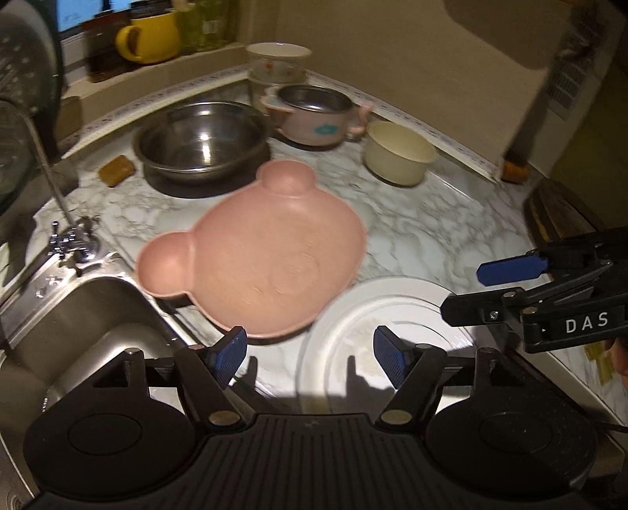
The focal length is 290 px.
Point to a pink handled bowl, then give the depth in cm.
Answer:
(314,114), 37.3 cm

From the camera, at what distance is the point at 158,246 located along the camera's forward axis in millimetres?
260

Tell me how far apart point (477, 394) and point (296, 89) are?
0.496m

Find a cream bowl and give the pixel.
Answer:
(398, 151)

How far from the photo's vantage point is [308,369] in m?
0.220

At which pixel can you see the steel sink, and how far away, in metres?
(79,337), 0.299 metres

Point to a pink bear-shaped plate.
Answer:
[263,251]

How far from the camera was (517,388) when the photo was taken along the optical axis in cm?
6.1

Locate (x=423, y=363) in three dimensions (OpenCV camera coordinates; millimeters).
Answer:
(36, 33, 86)

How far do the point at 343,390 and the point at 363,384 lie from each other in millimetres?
19

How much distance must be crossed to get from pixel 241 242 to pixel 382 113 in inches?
13.47

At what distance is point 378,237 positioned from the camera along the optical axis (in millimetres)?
350

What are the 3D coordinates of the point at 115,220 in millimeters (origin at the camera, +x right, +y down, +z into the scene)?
(-244, -51, 301)

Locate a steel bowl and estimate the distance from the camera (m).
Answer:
(200,139), 0.396 m

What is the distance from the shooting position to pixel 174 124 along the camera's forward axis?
36.6 centimetres

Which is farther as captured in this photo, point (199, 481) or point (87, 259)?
point (87, 259)

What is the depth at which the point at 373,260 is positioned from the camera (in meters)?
0.329

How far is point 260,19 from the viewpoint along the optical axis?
0.404 metres

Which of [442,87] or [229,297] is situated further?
[442,87]

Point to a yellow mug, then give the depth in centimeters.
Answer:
[151, 37], 28.6 centimeters

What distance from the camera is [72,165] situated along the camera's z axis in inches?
11.64

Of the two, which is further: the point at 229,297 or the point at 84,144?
the point at 84,144

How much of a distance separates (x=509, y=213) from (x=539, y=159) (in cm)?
21.7
